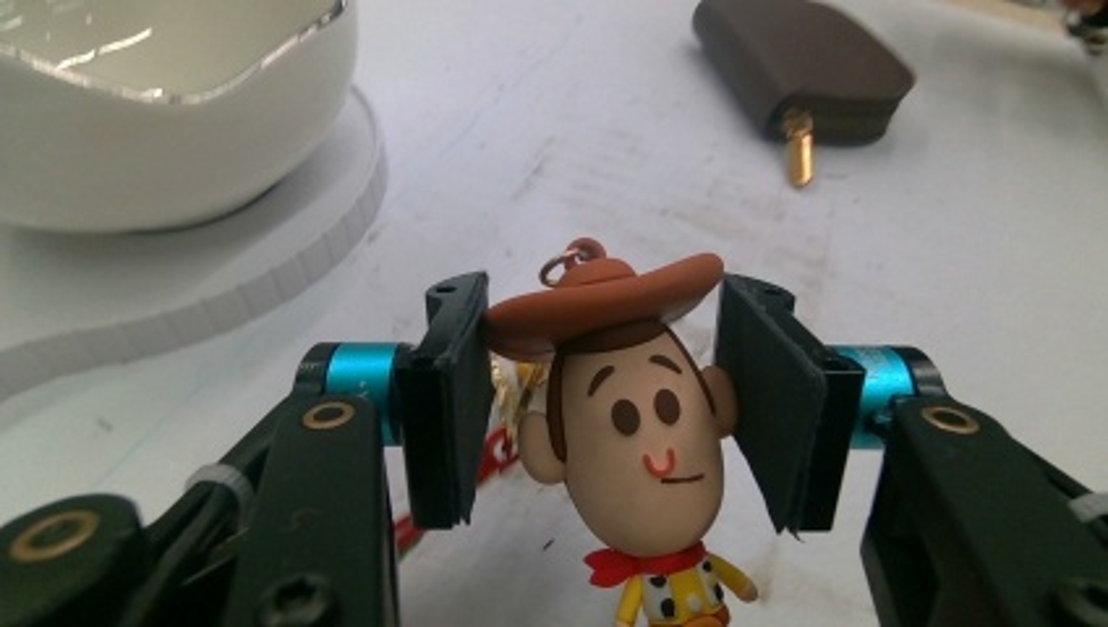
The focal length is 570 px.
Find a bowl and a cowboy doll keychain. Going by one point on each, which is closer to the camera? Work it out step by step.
Bowl: pixel (171, 97), depth ≈ 12.7 cm
Cowboy doll keychain: pixel (625, 437), depth ≈ 8.2 cm
Compare the depths: 8.2 < 12.7
Closer to the camera: cowboy doll keychain
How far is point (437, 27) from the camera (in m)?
0.308
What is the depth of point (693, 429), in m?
0.084
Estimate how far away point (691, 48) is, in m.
0.329
